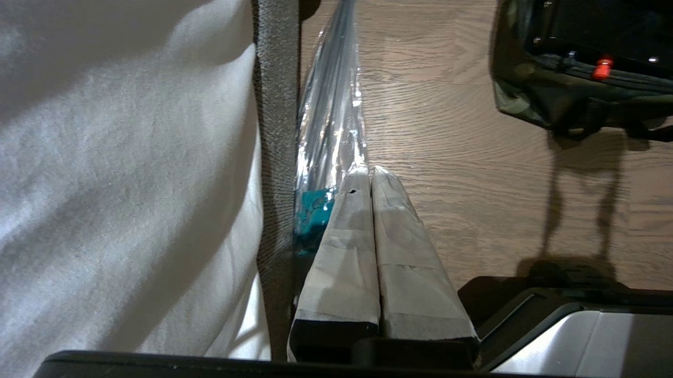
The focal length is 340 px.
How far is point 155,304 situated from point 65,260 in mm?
49

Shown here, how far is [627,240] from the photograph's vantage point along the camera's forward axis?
58.3 centimetres

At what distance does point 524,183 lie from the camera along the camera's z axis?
1.920 feet

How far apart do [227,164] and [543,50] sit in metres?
0.475

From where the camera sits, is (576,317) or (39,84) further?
(576,317)

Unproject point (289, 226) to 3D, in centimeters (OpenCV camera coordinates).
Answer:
(-6.0, 3.9, 42.4)

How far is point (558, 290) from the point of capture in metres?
0.373

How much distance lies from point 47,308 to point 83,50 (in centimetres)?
7.2

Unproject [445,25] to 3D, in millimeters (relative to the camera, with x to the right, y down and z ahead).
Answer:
(184, -291, 580)

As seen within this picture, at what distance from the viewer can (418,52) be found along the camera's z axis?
58.3 cm

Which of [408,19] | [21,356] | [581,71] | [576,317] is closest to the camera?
[21,356]

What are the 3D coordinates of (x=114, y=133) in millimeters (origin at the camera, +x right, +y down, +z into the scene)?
(-72, -20, 109)

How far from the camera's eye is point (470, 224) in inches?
23.21

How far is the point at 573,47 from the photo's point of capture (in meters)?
0.434

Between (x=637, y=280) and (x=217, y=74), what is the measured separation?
0.740 meters

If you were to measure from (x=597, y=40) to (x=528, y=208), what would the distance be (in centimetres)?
27.2

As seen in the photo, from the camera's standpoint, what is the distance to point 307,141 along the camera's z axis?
0.545 m

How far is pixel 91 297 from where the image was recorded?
0.312 ft

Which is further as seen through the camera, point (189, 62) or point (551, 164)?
point (551, 164)

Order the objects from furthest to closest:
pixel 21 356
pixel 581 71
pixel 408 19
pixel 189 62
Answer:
1. pixel 408 19
2. pixel 581 71
3. pixel 189 62
4. pixel 21 356

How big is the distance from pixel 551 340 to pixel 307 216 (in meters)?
0.330

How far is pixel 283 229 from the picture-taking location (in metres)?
0.379

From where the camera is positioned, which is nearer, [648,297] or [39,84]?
[39,84]
